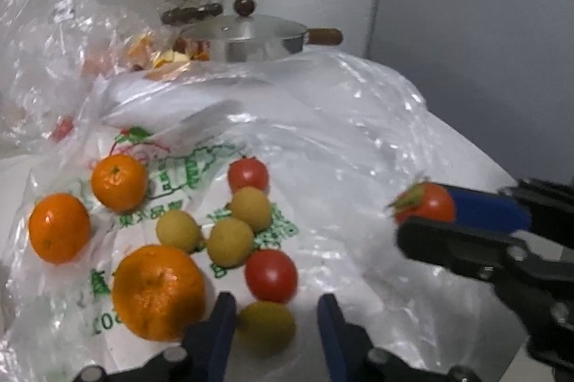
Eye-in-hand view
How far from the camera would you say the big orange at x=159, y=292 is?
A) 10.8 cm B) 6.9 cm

A

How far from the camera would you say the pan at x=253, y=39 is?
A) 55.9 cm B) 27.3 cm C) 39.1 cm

B

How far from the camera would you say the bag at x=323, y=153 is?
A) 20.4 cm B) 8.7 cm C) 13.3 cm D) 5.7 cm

A

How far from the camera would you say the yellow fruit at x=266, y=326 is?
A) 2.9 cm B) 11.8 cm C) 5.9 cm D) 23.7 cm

B

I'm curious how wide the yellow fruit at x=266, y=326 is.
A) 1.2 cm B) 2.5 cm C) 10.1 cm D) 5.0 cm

B

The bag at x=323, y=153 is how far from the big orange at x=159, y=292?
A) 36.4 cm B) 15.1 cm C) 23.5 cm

B

